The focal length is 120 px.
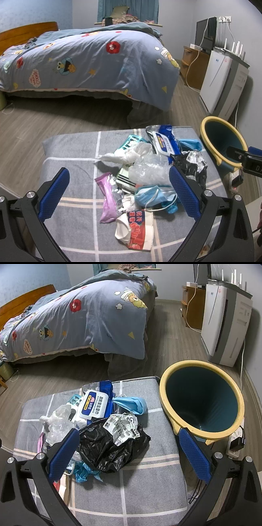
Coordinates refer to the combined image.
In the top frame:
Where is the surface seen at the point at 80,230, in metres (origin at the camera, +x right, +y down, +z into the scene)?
(-0.102, 0.215, 0.184)

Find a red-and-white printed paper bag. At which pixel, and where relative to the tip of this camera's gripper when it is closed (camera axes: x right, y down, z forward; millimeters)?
(137, 228), offset (30, 159, 64)

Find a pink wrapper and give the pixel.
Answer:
[106,198]

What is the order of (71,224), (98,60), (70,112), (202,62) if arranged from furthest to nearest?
1. (202,62)
2. (70,112)
3. (98,60)
4. (71,224)

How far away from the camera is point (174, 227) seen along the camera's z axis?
0.206 metres

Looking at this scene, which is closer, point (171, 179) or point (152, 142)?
point (171, 179)

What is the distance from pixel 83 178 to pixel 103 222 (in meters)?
0.122

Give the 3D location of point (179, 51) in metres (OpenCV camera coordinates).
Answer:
(1.238, -1.910, 2.401)

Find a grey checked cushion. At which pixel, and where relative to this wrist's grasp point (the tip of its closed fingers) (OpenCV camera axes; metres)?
(77, 149), offset (-0.146, 0.016, 0.210)

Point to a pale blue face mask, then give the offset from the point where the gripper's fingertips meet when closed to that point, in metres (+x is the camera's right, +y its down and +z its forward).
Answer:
[155, 196], offset (0.062, 0.090, 0.086)

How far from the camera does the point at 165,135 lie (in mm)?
381

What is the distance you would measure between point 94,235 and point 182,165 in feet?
0.812

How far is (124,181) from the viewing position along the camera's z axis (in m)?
0.262

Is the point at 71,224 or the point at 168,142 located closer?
the point at 71,224

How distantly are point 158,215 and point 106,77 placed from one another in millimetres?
634

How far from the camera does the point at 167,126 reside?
0.382 meters

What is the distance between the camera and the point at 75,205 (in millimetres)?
225

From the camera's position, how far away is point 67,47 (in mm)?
548

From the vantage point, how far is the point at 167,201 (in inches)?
8.54

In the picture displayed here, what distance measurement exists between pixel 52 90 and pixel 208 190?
94.3cm

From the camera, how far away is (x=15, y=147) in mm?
542
